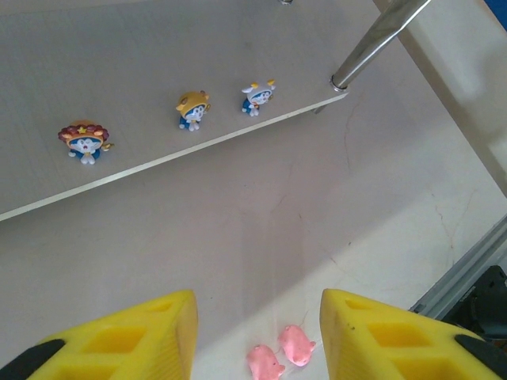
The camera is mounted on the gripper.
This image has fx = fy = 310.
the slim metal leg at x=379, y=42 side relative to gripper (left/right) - Right.
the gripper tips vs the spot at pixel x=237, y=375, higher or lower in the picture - Higher.
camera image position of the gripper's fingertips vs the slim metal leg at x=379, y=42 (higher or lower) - Lower.
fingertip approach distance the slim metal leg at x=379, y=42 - 0.35 metres.
